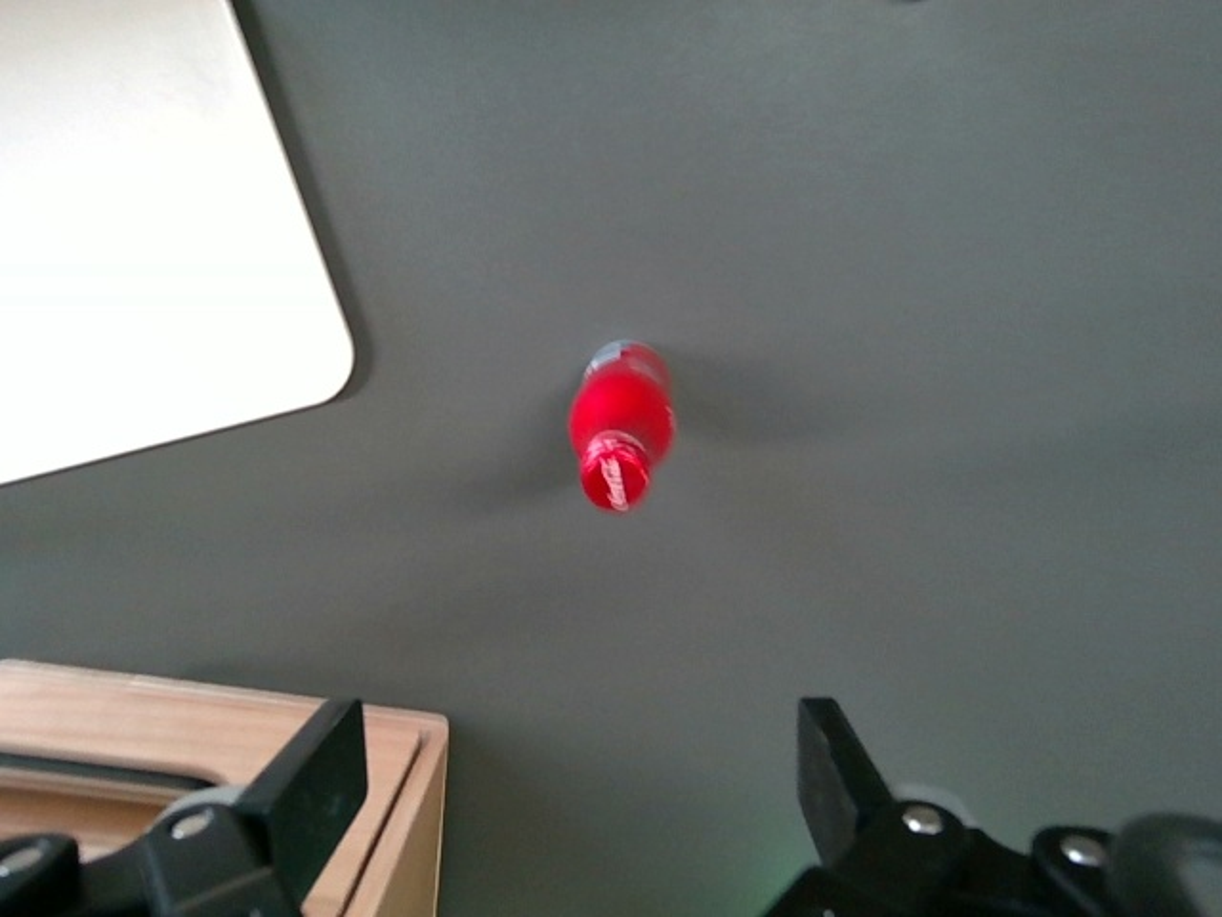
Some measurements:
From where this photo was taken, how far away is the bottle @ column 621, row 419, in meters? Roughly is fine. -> Roughly 0.31 m.
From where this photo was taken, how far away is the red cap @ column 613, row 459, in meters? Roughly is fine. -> Roughly 0.28 m.
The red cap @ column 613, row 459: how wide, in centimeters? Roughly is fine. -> I'd estimate 3 cm.
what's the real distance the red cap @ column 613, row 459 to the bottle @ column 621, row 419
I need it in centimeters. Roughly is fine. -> About 4 cm apart.
